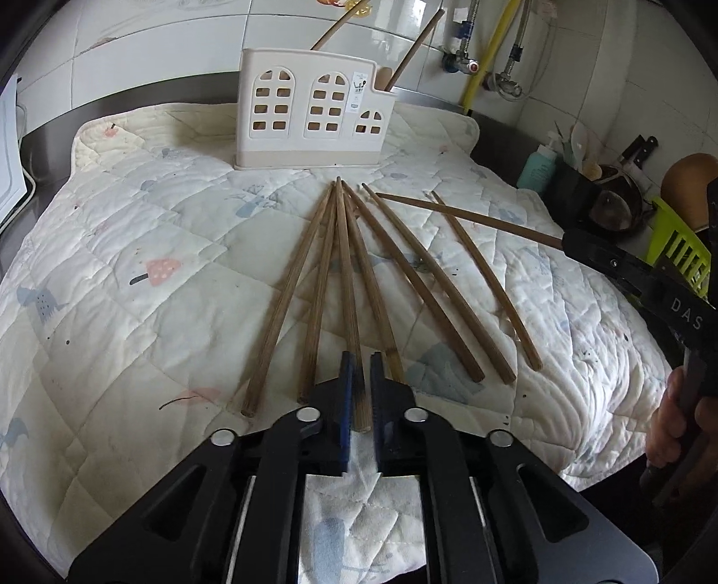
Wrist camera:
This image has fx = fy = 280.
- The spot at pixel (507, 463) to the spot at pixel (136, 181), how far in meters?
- About 0.383 meters.
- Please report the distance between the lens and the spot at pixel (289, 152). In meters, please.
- About 0.282 meters.
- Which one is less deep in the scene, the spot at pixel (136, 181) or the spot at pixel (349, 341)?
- The spot at pixel (349, 341).
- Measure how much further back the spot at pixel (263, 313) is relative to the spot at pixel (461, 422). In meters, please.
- About 0.024 meters.
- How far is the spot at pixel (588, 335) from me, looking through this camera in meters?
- About 0.192 meters.
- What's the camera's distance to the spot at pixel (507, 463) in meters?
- About 0.050 meters.
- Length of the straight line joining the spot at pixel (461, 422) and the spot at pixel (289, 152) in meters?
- About 0.306 meters.
